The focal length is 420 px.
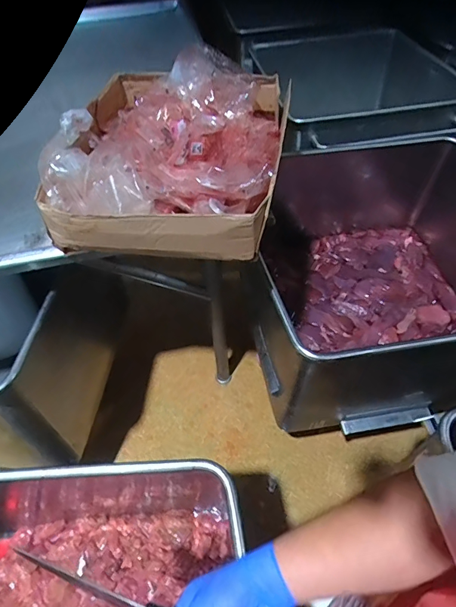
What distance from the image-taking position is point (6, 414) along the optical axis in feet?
2.755

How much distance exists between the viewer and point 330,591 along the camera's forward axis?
15.33 inches

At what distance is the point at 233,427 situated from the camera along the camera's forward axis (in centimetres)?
137.6

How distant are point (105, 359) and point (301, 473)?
722 millimetres

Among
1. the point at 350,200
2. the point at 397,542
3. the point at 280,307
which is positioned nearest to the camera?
the point at 397,542

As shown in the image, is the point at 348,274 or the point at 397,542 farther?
the point at 348,274

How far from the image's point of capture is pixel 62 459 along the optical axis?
1.019 meters

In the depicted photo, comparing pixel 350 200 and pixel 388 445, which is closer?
pixel 388 445

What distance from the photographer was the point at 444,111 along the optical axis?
1.234 metres

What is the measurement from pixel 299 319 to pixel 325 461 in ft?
1.499

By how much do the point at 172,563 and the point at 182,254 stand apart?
70.7 centimetres

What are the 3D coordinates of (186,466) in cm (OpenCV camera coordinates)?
(-7.1, 27.9, 71.7)

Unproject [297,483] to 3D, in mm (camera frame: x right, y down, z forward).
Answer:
(213, 550, 1282)

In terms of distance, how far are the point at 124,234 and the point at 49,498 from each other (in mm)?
771

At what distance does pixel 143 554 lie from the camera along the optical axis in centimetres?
97.6

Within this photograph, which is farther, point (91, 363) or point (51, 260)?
point (91, 363)

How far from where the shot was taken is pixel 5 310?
1.324 m

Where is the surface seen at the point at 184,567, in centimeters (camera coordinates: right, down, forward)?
(-9.7, 59.5, 94.2)

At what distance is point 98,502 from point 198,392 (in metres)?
0.511

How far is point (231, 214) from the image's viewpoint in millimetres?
678

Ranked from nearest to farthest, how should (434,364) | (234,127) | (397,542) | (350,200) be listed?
(397,542), (234,127), (434,364), (350,200)

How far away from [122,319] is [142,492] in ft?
2.307

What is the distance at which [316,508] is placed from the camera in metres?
1.245
